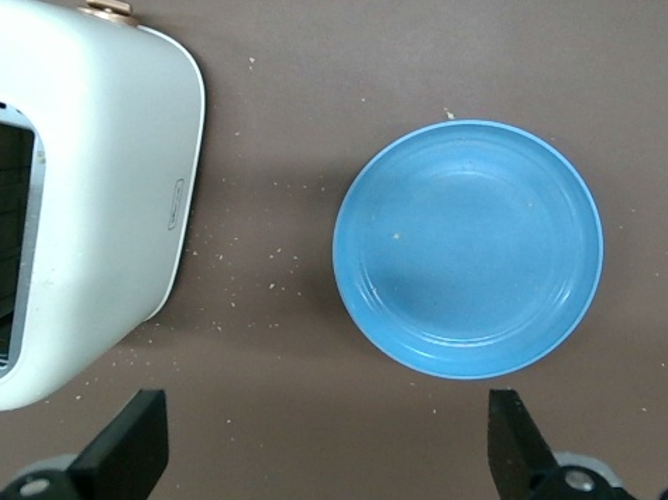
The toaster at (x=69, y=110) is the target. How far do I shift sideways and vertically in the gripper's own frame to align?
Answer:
5.3 in to the left; 3.7 in up
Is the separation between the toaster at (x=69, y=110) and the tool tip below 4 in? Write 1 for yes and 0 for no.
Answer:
0
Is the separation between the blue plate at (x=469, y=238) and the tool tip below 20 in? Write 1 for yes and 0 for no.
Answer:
1
